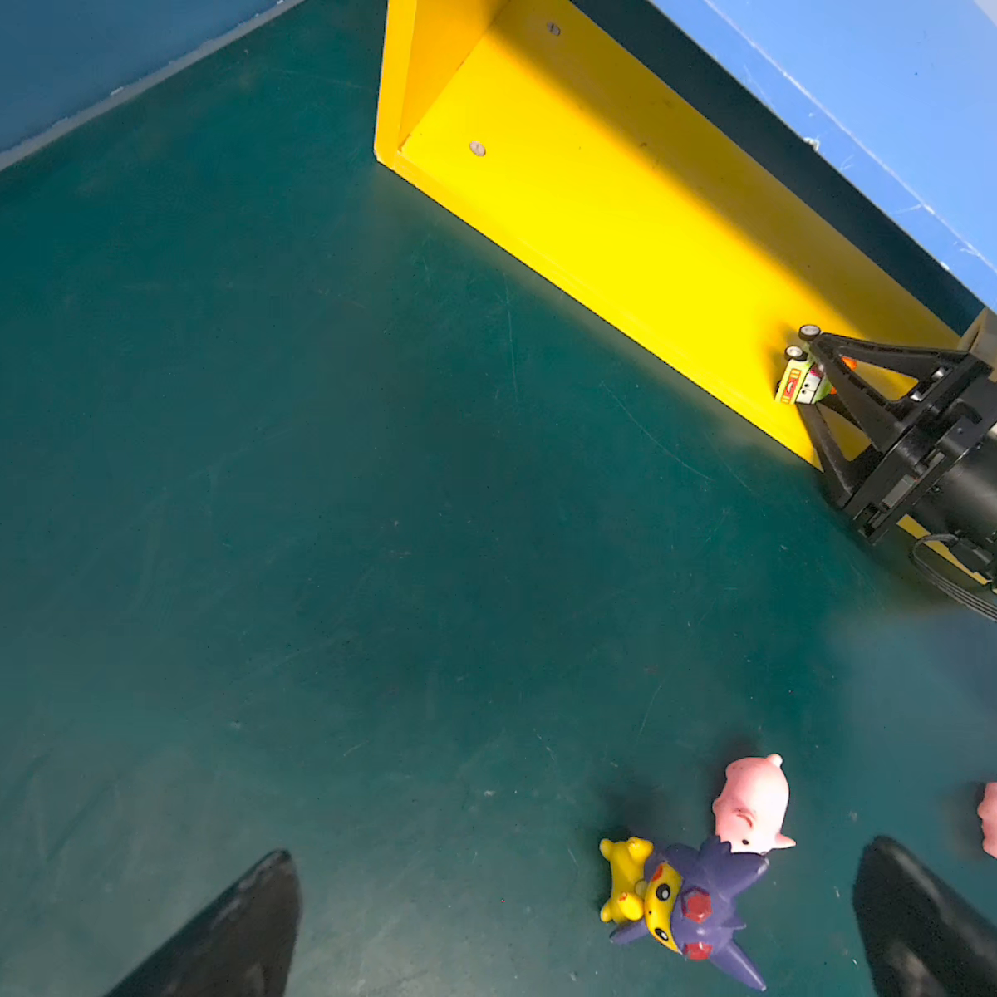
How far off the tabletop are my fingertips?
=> The tips are 149 mm up.
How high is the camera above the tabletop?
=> It's 245 mm up.
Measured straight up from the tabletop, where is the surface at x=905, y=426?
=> Its height is 84 mm.
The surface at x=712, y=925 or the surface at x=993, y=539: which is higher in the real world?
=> It's the surface at x=993, y=539.
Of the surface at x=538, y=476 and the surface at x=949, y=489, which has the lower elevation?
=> It's the surface at x=538, y=476.
